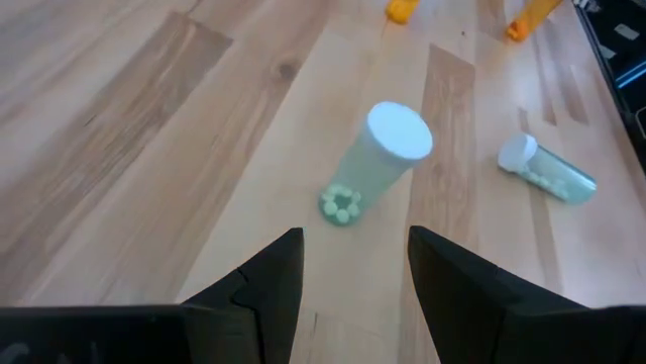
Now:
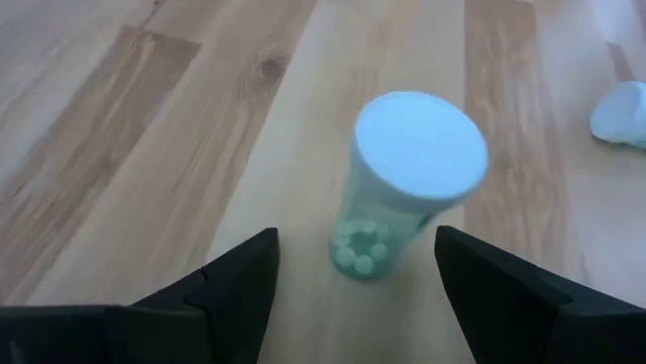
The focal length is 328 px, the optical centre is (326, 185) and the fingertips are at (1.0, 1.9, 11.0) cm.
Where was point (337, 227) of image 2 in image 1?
[327, 188]
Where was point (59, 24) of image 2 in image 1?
out of view
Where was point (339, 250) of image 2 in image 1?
[326, 203]
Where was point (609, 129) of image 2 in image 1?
[507, 161]
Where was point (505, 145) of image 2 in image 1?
[441, 159]
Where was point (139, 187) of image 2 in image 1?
[185, 135]
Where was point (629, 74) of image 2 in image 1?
[527, 131]
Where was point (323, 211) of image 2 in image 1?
[317, 178]
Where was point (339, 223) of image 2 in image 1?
[329, 185]
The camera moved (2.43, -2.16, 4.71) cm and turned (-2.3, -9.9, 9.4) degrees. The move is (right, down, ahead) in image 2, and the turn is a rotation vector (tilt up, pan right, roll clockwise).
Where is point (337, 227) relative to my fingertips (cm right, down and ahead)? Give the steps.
Same point in image 1: (327, 188)
Lens distortion: small
With the camera's turn undone = (327, 188) rotated by (2.3, 9.9, -9.4) degrees = (383, 170)
Parallax in y = 170 - 227 = -57 px
Pixels from centre = 170 - 185 = -15 px
Depth = (focal length * move down - pixels from centre * move ahead) / parallax = (328 * (-2.16) - (-15) * 4.71) / (-57) = (-708.48 - (-70.65)) / (-57) = -637.83 / (-57) = 11.2 cm
Right of the camera = (x - centre x) * depth / focal length = (337 - 326) * 11.2 / 328 = 0.4 cm
Down from the camera = (y - centre y) * depth / focal length = (227 - 185) * 11.2 / 328 = 1.4 cm
Offset = (right, down, depth) - fingertips = (0.4, 1.4, 11.2) - (1.0, 1.9, 11.0) = (-0.6, -0.5, 0.2) cm
Between the fingers? yes
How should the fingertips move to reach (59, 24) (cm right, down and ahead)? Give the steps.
Same point in image 1: out of view, so can't triangulate
Estimated depth ≈ 15.5 cm
Right of the camera ≈ -12.8 cm
Down from the camera ≈ -7.7 cm
Offset = (right, down, depth) - fingertips = (-12.8, -7.7, 15.5) - (1.0, 1.9, 11.0) = (-13.8, -9.6, 4.5) cm
Between the fingers? no
